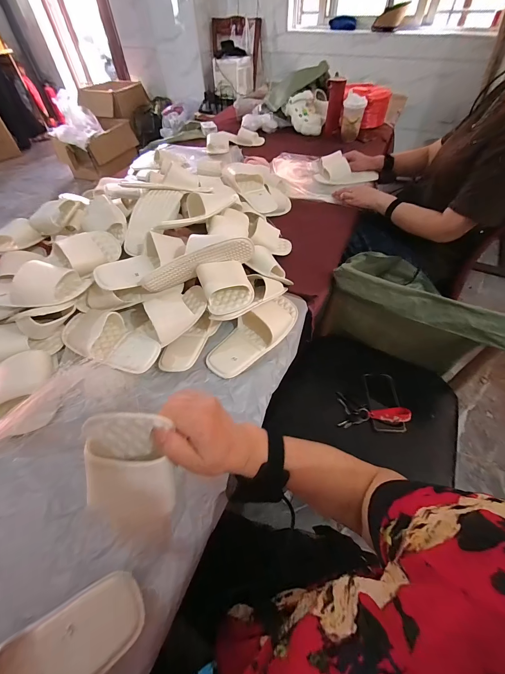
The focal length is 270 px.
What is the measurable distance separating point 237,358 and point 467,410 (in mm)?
1163

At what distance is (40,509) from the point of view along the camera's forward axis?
1.335 feet

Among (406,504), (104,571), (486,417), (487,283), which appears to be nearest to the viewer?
(406,504)

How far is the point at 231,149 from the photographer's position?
4.204 feet

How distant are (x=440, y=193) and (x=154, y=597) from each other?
3.826 feet

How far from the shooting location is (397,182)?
3.422 ft

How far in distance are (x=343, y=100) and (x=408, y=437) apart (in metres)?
1.443

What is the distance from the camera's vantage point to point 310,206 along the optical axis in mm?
909

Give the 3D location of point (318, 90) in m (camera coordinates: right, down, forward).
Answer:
(0.345, -1.287, 1.434)

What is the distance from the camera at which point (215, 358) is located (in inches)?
22.11

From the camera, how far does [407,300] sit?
64.9 cm

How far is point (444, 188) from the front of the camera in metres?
0.835

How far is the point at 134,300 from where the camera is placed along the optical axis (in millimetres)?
587

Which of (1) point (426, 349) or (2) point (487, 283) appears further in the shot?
(2) point (487, 283)

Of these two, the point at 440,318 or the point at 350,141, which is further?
the point at 350,141

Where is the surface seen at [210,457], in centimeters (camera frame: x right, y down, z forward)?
(-4.3, 12.4, 28.2)

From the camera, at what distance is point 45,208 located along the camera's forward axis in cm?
68.6

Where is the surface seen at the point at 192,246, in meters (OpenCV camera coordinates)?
(-0.116, -0.174, 0.529)

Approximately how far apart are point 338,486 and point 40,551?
0.416m

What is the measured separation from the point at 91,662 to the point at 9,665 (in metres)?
0.077

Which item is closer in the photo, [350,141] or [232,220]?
[232,220]

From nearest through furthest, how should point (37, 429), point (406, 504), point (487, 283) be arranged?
point (406, 504), point (37, 429), point (487, 283)

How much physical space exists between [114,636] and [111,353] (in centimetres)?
39.1
